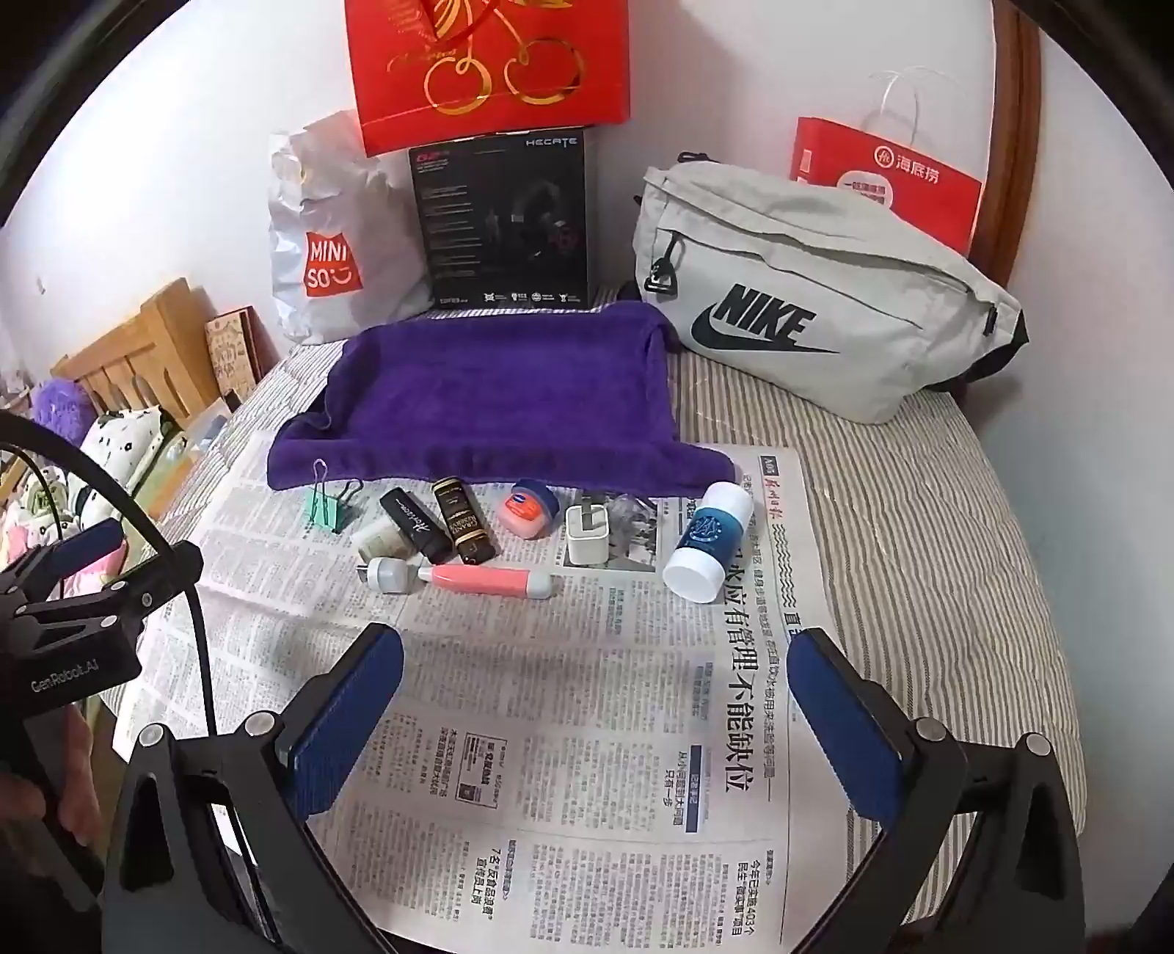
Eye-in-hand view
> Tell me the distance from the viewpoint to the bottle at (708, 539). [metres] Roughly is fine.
0.26 metres
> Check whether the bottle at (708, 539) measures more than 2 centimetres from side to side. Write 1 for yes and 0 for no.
1
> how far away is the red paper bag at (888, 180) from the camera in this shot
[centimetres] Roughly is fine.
33 centimetres
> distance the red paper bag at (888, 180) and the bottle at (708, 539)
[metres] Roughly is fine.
0.46 metres
